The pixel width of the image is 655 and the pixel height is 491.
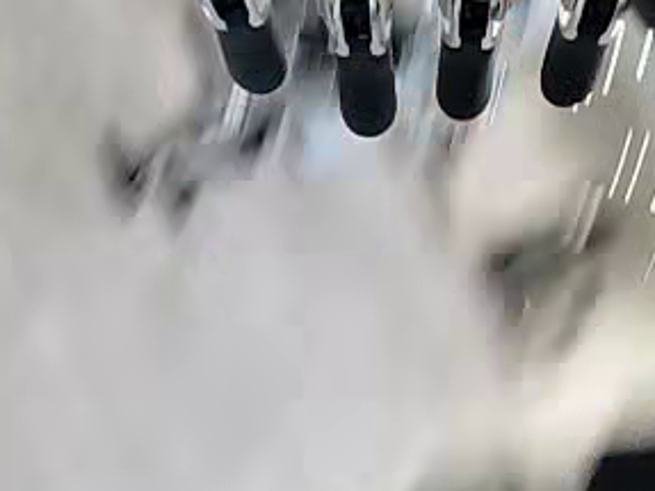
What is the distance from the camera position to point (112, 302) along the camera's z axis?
0.972 meters

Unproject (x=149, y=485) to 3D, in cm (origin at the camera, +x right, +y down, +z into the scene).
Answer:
(-19.7, 27.4, 86.7)

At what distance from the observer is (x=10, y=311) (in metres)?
0.849

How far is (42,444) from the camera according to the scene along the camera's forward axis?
0.794 m

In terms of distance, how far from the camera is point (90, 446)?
2.744 ft

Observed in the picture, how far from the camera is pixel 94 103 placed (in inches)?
45.07

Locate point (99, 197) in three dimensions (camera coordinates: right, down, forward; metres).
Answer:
(-0.302, -0.066, 1.051)

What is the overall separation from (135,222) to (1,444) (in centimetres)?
39.2

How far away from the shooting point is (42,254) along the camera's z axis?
3.034 ft

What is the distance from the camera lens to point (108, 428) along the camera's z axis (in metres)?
0.868

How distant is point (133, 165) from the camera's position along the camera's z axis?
3.724ft

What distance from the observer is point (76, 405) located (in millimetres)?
850

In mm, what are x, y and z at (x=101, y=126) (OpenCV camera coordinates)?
(-322, -175, 1135)
